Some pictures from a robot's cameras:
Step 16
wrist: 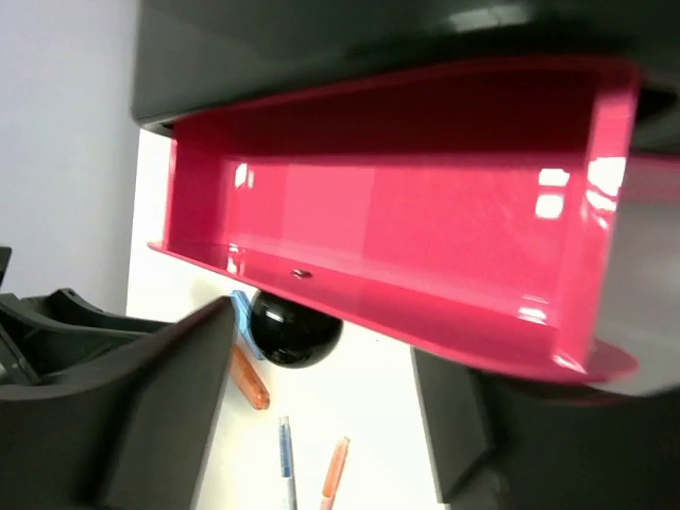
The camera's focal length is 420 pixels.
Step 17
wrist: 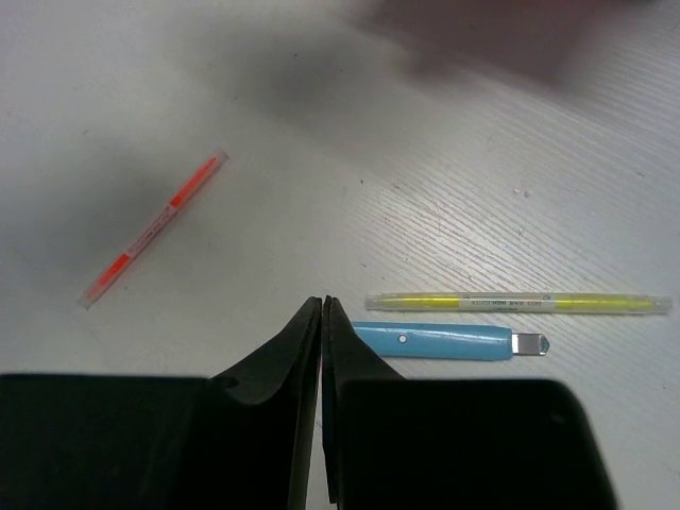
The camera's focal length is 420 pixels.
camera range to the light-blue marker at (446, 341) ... 223 millimetres
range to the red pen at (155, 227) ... 301 millimetres
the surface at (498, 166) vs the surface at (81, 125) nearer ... the surface at (498, 166)
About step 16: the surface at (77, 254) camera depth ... 709 millimetres
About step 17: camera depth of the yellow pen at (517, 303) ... 219 millimetres
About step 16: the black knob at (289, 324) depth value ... 121 millimetres
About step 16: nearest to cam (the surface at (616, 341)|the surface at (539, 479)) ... the surface at (539, 479)
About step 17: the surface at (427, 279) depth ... 239 millimetres
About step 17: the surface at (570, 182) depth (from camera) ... 228 millimetres
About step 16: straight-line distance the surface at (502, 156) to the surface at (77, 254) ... 783 millimetres
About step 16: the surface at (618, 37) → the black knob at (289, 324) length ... 97 millimetres
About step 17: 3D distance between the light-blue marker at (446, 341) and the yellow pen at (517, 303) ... 43 millimetres
